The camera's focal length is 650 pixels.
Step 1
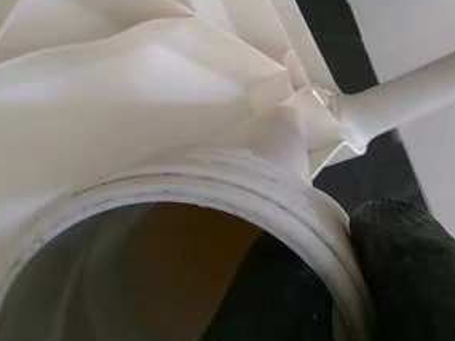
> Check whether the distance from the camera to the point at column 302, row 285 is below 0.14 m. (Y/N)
Y
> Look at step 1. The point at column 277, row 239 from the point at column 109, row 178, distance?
0.020 m
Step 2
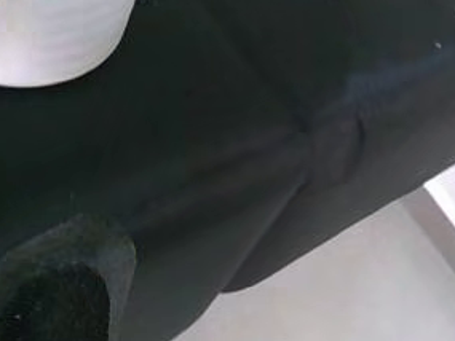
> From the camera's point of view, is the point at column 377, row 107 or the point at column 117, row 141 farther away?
The point at column 377, row 107
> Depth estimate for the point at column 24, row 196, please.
0.258 m
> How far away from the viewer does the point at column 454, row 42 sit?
0.350 m
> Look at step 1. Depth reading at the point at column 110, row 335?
0.106 m
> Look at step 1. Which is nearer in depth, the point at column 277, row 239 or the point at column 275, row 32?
The point at column 277, row 239
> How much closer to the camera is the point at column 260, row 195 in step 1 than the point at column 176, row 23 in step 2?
0.233 m
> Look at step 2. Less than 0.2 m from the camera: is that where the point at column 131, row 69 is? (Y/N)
N
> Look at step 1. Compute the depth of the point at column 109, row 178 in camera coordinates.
0.075 m
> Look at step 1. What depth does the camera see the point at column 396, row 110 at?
0.408 m
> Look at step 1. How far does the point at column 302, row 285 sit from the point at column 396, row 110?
0.356 m
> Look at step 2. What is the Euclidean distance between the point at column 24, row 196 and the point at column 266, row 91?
0.117 m
